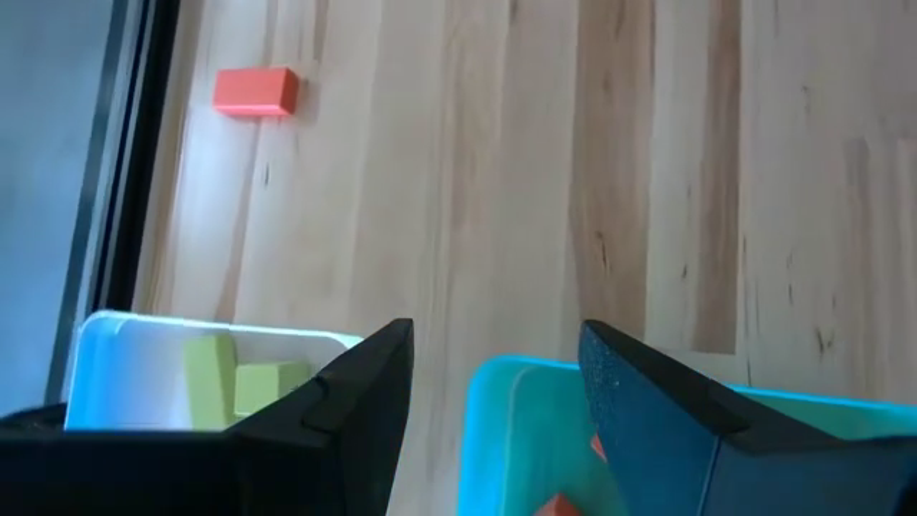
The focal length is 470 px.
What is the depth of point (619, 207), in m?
0.262
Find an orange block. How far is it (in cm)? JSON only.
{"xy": [255, 92], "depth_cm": 32.6}
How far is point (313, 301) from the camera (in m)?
0.308
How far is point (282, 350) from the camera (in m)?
0.309
